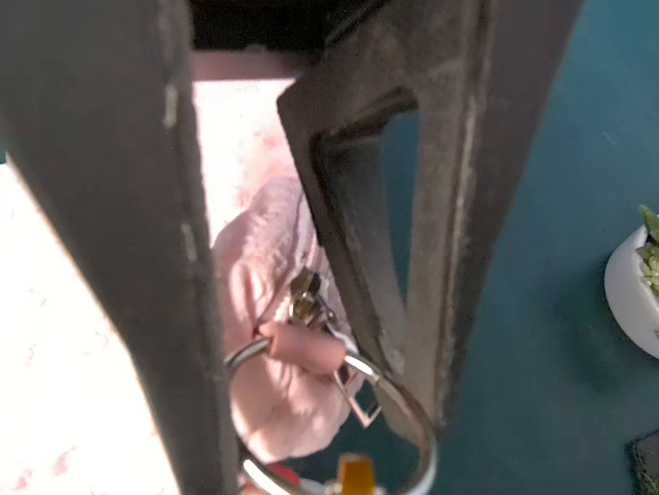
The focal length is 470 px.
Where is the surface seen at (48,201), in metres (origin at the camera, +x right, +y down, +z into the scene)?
(-0.033, -0.005, 0.055)

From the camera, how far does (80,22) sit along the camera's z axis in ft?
0.16

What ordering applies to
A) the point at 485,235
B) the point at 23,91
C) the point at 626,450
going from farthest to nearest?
the point at 626,450 > the point at 485,235 > the point at 23,91

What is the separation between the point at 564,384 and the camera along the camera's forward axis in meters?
0.27

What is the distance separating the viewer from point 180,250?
0.06 meters

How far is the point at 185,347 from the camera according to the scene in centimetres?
6.9

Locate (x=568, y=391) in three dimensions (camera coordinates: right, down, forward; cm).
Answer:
(13.7, 7.7, 26.4)

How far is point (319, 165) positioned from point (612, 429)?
239mm

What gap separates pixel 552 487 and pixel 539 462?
12 mm

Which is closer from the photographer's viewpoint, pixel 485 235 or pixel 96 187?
pixel 96 187

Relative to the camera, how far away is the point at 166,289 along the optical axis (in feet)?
0.21

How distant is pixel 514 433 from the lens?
9.86 inches

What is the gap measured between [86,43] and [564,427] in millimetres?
281

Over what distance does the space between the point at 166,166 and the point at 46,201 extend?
1.4 centimetres

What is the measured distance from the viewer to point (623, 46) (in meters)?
0.39

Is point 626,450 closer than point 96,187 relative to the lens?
No

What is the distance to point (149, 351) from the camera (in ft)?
0.23
